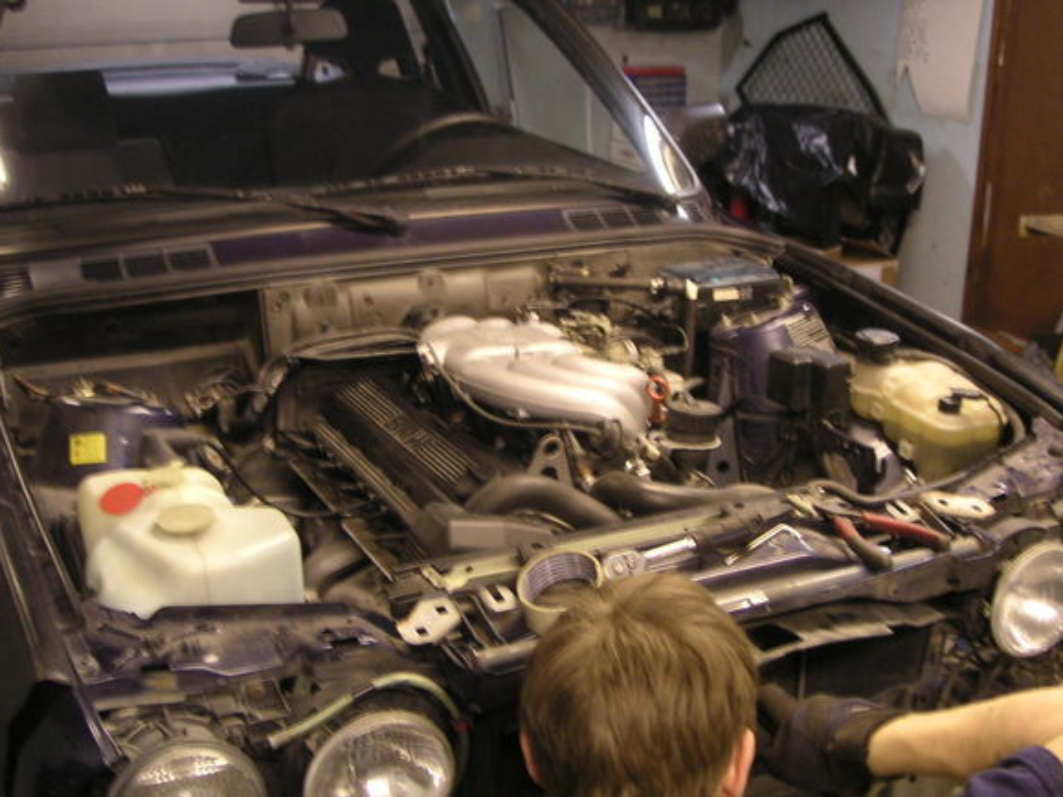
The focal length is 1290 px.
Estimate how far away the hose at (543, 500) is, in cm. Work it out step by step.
Edge pixels: (471, 496), (622, 520)
Actual span ≈ 19.3 cm
Span in the image = √((622 - 471)² + (520 - 496)²) = 153 px
Depth = focal length × actual span / span in the image = 1290 × 19.3 / 153 = 162.7 cm
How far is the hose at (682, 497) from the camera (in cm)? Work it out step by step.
Edge pixels: (596, 479), (767, 494)
Actual span ≈ 22.0 cm
Span in the image = √((767 - 596)² + (494 - 479)²) = 172 px
Depth = focal length × actual span / span in the image = 1290 × 22.0 / 172 = 165.0 cm
